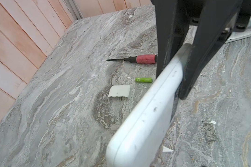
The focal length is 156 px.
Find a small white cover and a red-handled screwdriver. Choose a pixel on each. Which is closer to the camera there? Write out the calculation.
Small white cover: at (119, 90), depth ≈ 37.3 cm
Red-handled screwdriver: at (136, 59), depth ≈ 42.4 cm
Comparison: 37.3 < 42.4
Answer: small white cover
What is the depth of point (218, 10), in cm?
10.4
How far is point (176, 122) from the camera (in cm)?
29.6
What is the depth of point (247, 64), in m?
0.326
